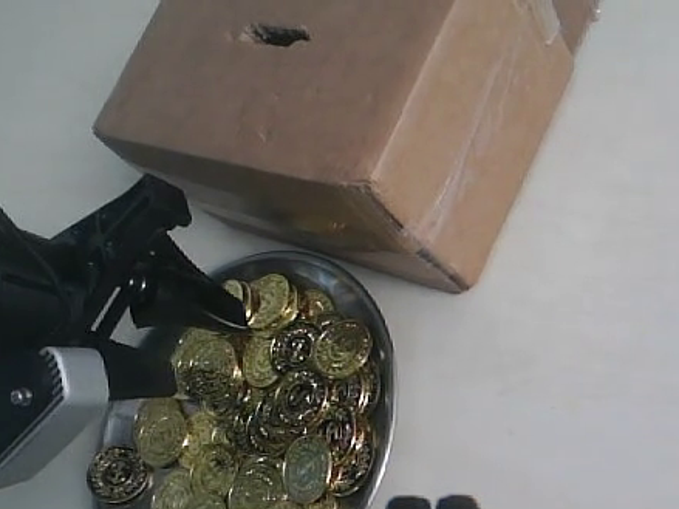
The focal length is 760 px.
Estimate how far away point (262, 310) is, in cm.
42.6
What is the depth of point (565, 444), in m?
0.33
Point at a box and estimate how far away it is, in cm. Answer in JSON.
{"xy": [367, 132], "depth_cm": 30.0}
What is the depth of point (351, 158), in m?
0.30
